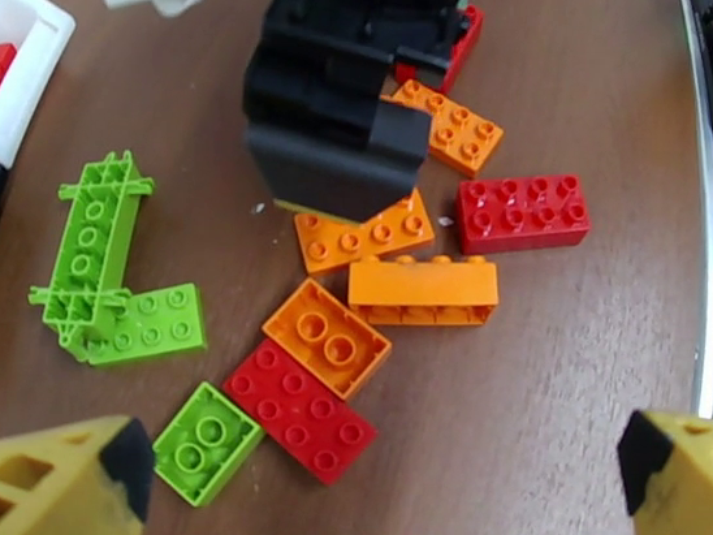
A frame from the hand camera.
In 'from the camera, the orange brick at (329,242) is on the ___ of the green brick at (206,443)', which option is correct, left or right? right
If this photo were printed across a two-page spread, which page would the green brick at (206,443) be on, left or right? left
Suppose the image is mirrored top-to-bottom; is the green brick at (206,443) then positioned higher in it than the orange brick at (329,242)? yes
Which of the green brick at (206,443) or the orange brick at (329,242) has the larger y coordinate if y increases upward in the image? the orange brick
